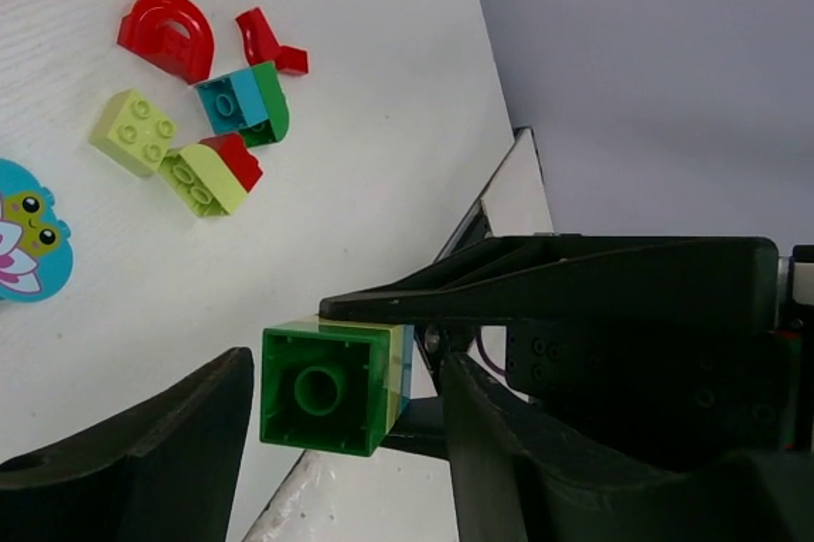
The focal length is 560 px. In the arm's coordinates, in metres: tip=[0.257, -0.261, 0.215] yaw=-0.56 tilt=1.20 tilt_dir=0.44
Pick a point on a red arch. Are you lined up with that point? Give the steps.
Red arch: at (149, 34)
Spot straight below the gripper: (344, 361)
Error right in the image: about 0.051 m, after correcting for the viewing angle (in raw pixels, the point is left of the landing spot)
Error up in the image: about 0.162 m
Image right, in the arm's axes = (cos(yaw), sin(yaw)) = (cos(-0.56), sin(-0.56)) = (0.847, -0.531)
Image up, in the arm's axes = (-sin(yaw), cos(yaw)) = (0.531, 0.847)
Move = error right * image right + error up * image up = 0.051 * (0.847, -0.531) + 0.162 * (0.531, 0.847) = (0.129, 0.110) m
Target = tip + move = (0.257, -0.261) + (0.129, 0.110) = (0.386, -0.151) m
Length of the move = sqrt(0.129^2 + 0.110^2) = 0.170 m
Lined up (within 0.02 m)? 0.170 >= 0.02, so no
